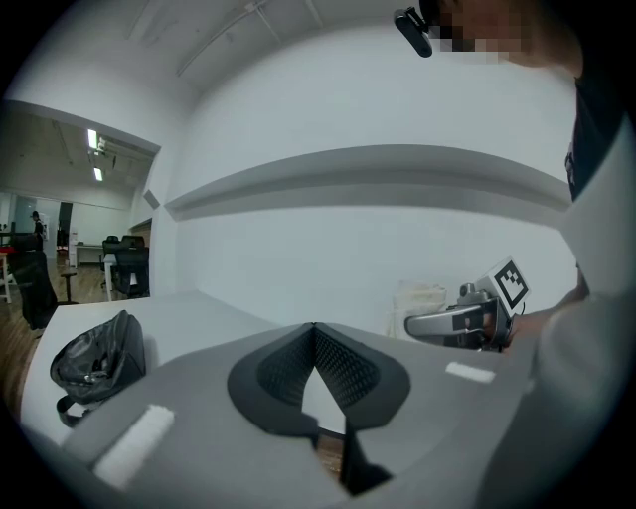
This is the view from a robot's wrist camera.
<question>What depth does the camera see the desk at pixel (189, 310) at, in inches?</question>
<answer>27 in</answer>
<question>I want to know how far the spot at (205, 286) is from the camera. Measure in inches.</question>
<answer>39 in</answer>
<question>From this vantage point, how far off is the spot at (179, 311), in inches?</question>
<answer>25 in</answer>
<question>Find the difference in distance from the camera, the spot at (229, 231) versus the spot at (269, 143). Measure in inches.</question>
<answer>12 in</answer>
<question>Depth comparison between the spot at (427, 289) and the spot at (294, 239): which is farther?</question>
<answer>the spot at (294, 239)</answer>
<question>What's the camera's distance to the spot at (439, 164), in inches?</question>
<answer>17 in</answer>
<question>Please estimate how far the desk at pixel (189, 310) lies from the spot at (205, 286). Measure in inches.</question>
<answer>13 in</answer>
